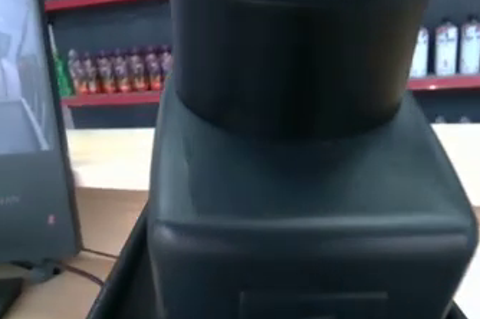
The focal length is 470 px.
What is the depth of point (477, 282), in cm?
26.3
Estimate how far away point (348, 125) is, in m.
0.059
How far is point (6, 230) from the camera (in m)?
0.447
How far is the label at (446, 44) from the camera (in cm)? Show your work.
True span ≈ 15.4 cm
Opposite edges: (445, 75), (447, 25)
Span in pixels = √((447 - 445)² + (75 - 25)²) = 50 px
Depth = focal length × true span / span in pixels = 470 × 15.4 / 50 = 144.8 cm
